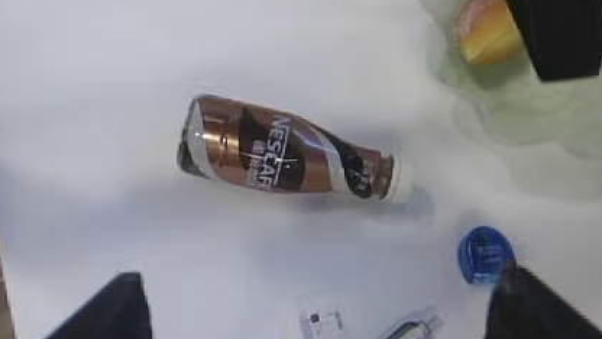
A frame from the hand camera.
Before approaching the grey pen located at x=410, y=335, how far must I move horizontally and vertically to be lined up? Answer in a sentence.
Centering the claw on the grey pen located at x=410, y=335 means moving it 6.7 cm to the right and 24.5 cm down.
